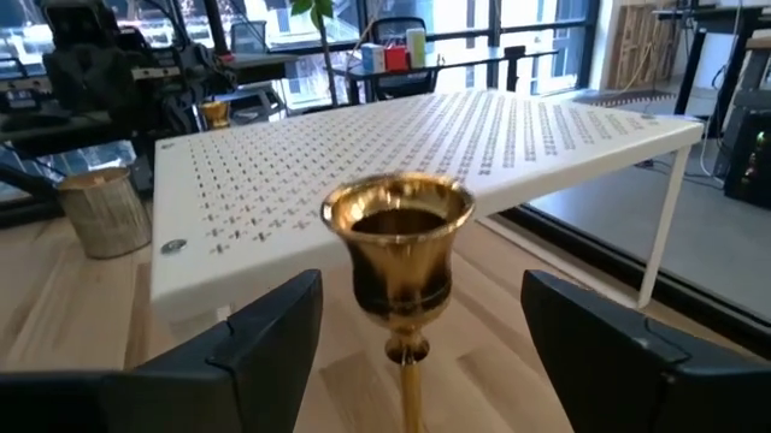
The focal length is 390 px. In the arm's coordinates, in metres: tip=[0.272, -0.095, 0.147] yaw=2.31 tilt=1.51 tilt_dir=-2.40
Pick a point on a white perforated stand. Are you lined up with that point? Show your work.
White perforated stand: pixel (247, 178)
Going straight down, the gripper lands at: (431, 282)
Offset right in the image: about -0.092 m
Offset up in the image: about 0.114 m
Image right, in the arm's axes = (cos(yaw), sin(yaw)) = (cos(2.31), sin(2.31)) = (-0.674, 0.739)
Image up, in the arm's axes = (-sin(yaw), cos(yaw)) = (-0.739, -0.674)
Move = offset right * image right + offset up * image up = -0.092 * (-0.674, 0.739) + 0.114 * (-0.739, -0.674) = (-0.022, -0.145) m
Target = tip + move = (0.272, -0.095) + (-0.022, -0.145) = (0.250, -0.240) m
Length of the move = sqrt((-0.022)^2 + (-0.145)^2) = 0.147 m
Lined up (within 0.02 m)? 0.147 >= 0.02, so no
